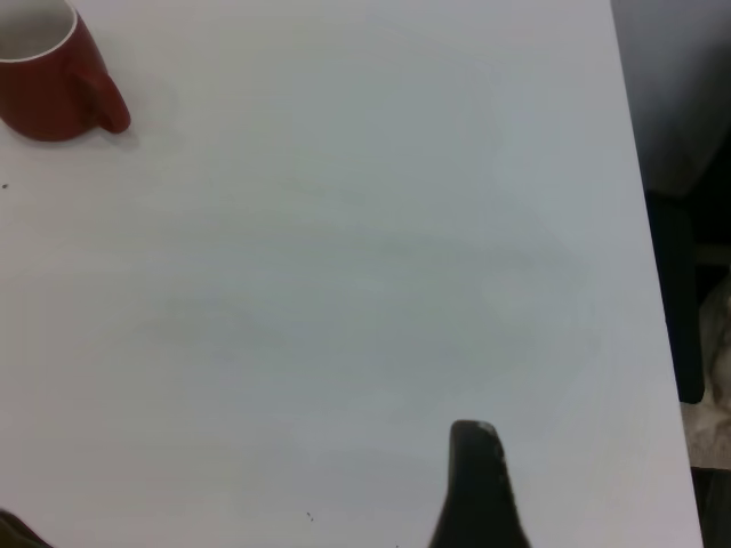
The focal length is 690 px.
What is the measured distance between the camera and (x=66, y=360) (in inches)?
18.78

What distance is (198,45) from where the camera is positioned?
620 millimetres

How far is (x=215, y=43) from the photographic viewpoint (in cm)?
62.1

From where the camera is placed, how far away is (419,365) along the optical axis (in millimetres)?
486

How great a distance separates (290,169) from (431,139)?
4.74 inches

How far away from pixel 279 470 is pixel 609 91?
0.43 metres

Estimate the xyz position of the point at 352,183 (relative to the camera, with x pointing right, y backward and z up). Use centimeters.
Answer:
(-0.6, -55.7, 7.8)

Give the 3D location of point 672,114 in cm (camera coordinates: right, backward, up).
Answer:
(39.5, -88.5, 20.9)

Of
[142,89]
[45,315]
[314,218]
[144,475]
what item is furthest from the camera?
[142,89]

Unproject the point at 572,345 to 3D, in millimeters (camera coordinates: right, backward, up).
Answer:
(152, -498, -47)

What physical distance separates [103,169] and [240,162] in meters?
0.11

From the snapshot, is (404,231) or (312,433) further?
(404,231)

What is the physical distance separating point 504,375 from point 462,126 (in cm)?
22.4

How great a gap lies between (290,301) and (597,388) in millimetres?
224

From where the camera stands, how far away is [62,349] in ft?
1.57

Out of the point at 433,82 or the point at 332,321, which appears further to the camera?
the point at 433,82

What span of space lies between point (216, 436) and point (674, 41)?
2.238 ft

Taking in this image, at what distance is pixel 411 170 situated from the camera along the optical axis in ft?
1.85

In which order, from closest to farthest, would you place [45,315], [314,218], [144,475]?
[144,475]
[45,315]
[314,218]

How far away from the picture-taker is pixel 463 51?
631 millimetres

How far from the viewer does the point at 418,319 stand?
503 mm

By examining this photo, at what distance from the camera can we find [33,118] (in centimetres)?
53.5
